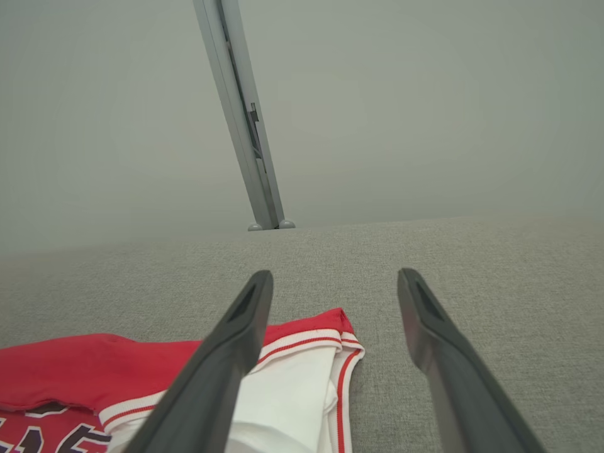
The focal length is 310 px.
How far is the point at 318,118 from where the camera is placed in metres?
0.640

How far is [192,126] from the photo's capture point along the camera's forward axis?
68.6cm

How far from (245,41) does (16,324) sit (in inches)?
21.66

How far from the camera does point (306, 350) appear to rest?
20.5cm

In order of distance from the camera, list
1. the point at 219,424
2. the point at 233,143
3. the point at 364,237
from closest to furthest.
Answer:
the point at 219,424, the point at 364,237, the point at 233,143

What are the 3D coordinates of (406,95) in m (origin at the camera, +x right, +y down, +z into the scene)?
(0.195, -0.246, 0.584)

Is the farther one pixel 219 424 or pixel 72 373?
pixel 72 373

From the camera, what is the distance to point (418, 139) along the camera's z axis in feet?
2.019

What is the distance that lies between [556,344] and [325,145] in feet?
1.788

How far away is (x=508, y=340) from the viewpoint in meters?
0.208

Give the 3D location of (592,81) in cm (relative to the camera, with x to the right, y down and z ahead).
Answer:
(50.8, -25.7, 50.0)

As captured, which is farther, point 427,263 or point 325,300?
point 427,263

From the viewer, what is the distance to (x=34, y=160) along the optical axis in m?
0.793

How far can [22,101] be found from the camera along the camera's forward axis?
72.3cm

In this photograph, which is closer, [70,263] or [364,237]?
[364,237]

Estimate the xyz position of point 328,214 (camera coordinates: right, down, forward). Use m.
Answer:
(0.063, -0.027, 0.743)

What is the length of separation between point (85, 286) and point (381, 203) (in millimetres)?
553

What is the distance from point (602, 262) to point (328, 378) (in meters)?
0.302

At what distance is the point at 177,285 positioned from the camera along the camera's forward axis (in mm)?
341

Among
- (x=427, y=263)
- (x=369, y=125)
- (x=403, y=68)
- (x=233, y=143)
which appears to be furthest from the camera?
(x=233, y=143)

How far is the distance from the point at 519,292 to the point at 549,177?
489mm

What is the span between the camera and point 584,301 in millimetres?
230

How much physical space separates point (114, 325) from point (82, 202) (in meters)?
0.674
